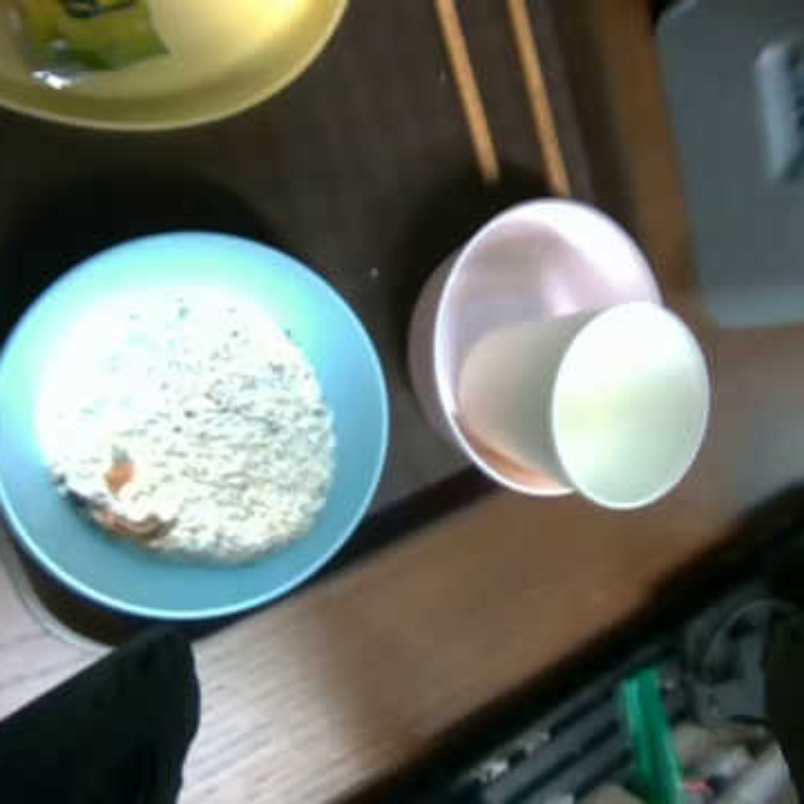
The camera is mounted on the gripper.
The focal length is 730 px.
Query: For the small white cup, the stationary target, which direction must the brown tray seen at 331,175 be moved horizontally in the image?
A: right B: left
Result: A
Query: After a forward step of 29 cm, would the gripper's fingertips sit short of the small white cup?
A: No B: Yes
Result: A
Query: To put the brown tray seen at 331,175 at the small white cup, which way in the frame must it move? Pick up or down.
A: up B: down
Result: B
